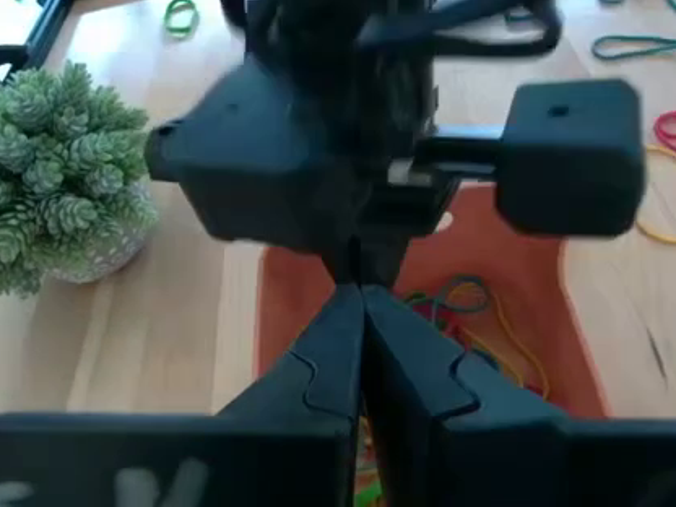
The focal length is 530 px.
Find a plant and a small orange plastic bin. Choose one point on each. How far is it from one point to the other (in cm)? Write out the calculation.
Plant: at (18, 197), depth ≈ 28.8 cm
Small orange plastic bin: at (476, 247), depth ≈ 28.1 cm
Difference across the image ≈ 25.1 cm
Depth difference = 28.8 - 28.1 = 0.7 cm
Total distance = sqrt(difference across the image^2 + depth difference^2) = sqrt(25.1^2 + 0.7^2) = 25.1 cm
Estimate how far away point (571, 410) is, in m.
0.24
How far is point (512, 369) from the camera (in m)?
0.27
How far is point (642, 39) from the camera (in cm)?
40.4
